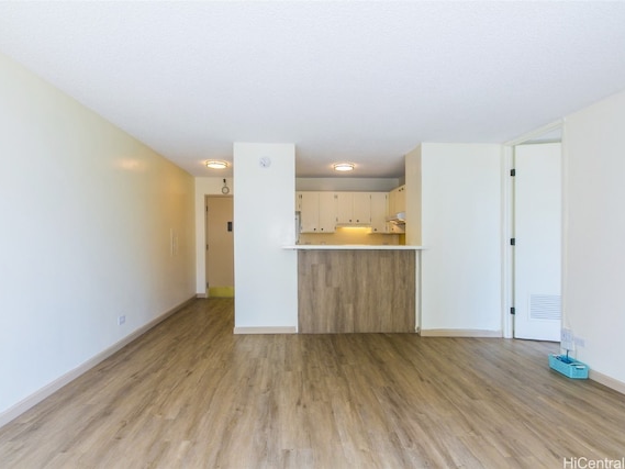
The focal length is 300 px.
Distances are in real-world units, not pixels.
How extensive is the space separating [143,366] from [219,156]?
114 inches

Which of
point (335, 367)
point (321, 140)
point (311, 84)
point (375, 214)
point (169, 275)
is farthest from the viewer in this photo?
point (375, 214)

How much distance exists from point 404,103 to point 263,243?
2.25m

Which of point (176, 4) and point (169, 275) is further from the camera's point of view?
point (169, 275)

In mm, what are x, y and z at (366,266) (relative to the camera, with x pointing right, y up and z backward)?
(708, -425, -3988)

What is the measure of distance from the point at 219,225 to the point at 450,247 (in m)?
4.74

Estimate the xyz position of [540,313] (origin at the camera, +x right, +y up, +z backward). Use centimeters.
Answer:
(275, -96, -369)

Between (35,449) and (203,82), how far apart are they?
2.58 metres

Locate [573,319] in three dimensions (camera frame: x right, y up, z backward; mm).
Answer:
(2450, -795, -2883)

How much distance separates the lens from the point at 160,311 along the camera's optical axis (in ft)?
14.1

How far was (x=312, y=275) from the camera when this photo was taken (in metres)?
3.94

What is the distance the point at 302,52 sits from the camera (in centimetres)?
187

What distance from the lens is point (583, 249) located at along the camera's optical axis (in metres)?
2.78

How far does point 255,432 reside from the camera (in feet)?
6.11

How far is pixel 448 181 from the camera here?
3861 millimetres

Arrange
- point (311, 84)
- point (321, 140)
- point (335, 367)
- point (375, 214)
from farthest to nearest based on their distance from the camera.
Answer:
1. point (375, 214)
2. point (321, 140)
3. point (335, 367)
4. point (311, 84)

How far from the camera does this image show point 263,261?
382cm

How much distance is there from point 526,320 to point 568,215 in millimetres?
1459

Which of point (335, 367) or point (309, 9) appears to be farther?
point (335, 367)

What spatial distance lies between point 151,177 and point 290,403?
338 centimetres

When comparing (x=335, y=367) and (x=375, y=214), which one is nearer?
(x=335, y=367)

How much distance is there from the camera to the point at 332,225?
5.80 metres

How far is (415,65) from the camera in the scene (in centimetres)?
204
